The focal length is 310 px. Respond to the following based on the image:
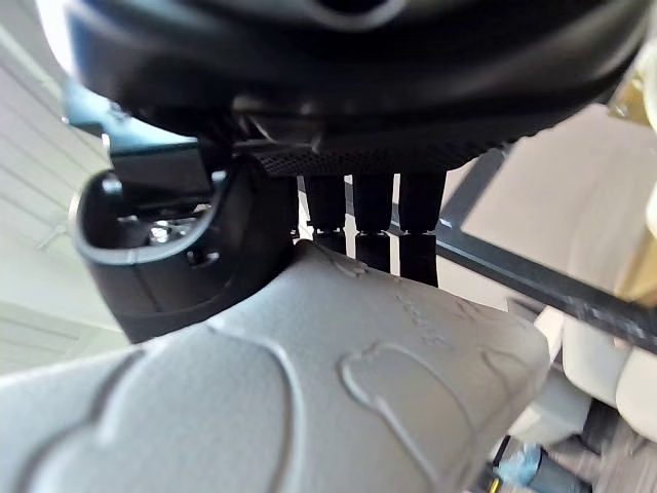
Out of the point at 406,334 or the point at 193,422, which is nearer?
the point at 193,422

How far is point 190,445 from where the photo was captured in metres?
0.04

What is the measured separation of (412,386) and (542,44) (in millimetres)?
60

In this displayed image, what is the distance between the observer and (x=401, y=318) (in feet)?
0.24

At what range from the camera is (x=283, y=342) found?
2.35 inches

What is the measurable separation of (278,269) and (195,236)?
0.02 m

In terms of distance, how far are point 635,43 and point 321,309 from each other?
71 millimetres

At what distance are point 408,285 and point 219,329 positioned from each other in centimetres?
5.0

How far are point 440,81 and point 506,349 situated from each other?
0.227 feet

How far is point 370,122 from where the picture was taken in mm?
55

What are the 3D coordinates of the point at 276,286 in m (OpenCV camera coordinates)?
(-0.014, 0.008, 0.073)

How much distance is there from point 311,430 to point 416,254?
0.322 ft

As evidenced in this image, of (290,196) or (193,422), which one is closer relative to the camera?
(193,422)

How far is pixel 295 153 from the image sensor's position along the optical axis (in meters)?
0.07

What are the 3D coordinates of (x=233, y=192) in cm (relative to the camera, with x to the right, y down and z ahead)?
(-2.0, -1.1, 6.1)

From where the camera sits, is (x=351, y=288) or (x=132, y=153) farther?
(x=351, y=288)

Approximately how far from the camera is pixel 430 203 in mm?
121

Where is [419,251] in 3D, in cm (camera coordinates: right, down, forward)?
(3.7, 0.0, 13.5)

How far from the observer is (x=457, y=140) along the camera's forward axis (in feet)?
0.20

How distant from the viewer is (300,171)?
0.07 metres

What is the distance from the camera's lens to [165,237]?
0.06 meters
